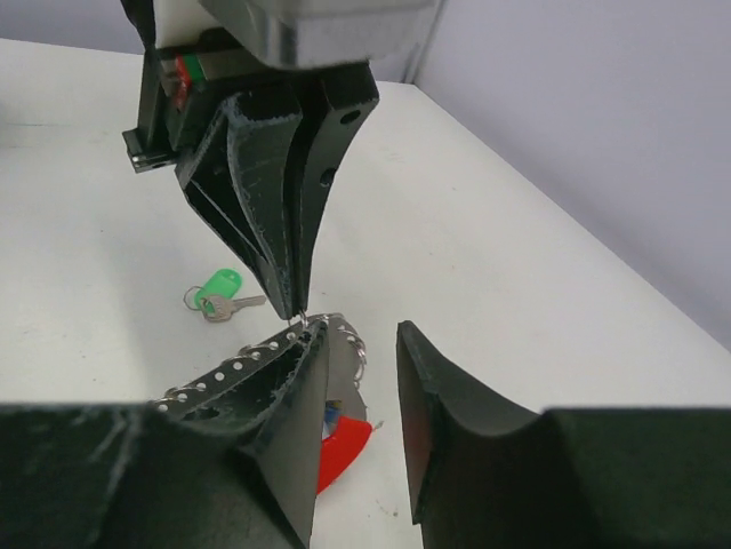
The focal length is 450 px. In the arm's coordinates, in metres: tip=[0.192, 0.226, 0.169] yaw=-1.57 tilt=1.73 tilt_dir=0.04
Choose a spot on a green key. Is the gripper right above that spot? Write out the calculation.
Green key: at (226, 280)
Going straight down, the gripper lands at: (285, 511)
Error right in the image ≈ -0.071 m
Error up in the image ≈ 0.165 m
Image right, in the arm's axes = (cos(yaw), sin(yaw)) = (cos(-1.57), sin(-1.57)) = (0.001, -1.000)
Image up, in the arm's axes = (-sin(yaw), cos(yaw)) = (1.000, 0.001)
Move = error right × image right + error up × image up = -0.071 × (0.001, -1.000) + 0.165 × (1.000, 0.001) = (0.165, 0.071) m
New position = tip + move = (0.192, 0.226) + (0.165, 0.071) = (0.357, 0.297) m
Length of the move = √(0.165² + 0.071²) = 0.180 m
Lined up (within 0.02 m)? 0.180 ≥ 0.02, so no
